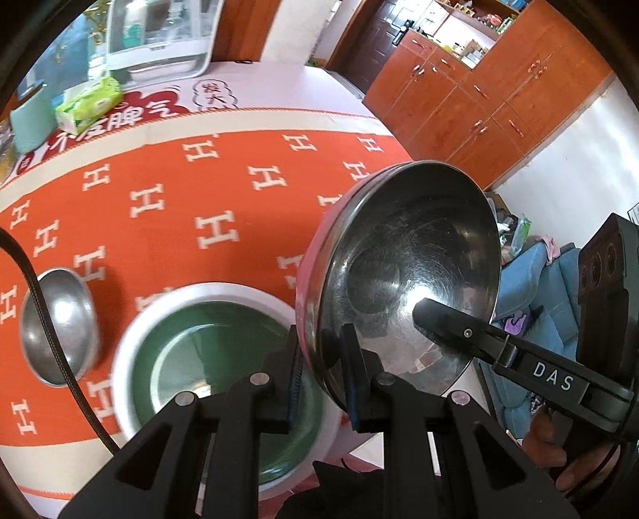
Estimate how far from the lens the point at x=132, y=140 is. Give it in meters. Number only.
0.273
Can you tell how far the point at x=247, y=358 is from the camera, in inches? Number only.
8.8
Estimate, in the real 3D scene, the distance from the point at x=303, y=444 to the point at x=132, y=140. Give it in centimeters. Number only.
47.9
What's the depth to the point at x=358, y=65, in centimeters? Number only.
222.5
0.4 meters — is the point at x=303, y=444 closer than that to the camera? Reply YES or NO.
YES
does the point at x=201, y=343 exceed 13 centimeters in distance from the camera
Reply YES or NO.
YES
